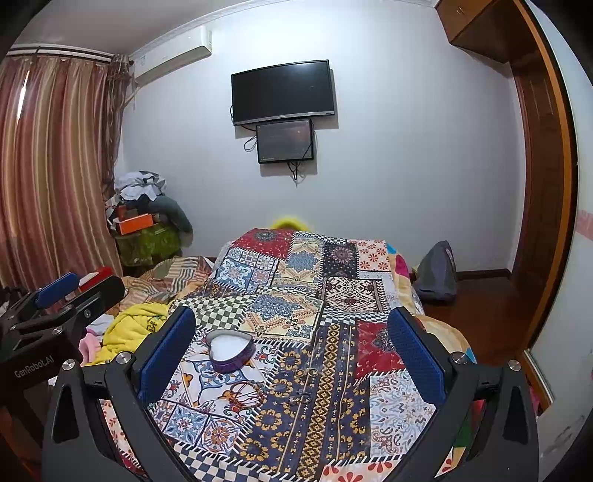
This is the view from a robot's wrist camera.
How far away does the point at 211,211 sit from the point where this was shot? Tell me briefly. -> The depth is 181.6cm.
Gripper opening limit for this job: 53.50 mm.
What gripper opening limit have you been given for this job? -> 53.50 mm
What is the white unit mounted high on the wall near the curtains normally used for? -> It is an air conditioner, used to cool or condition the air in the room.
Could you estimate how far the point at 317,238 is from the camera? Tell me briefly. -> It's about 102.4cm away.
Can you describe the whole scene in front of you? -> I see a bedroom with a bed covered by a colorful patchwork-patterned cover, with a purple-rimmed round object resting on it. Two dark screens are mounted on the pale far wall, with a white air conditioner to their left and striped curtains by the corner. There are piles of clothes and fabric on the left, and a dark bag and a brown wooden door on the right.
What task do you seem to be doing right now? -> I seem to be reaching with an open gripper toward the purple-rimmed object on the bed, perhaps to pick it up.
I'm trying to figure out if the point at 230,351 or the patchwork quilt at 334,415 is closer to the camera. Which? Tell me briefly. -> The patchwork quilt is nearer.
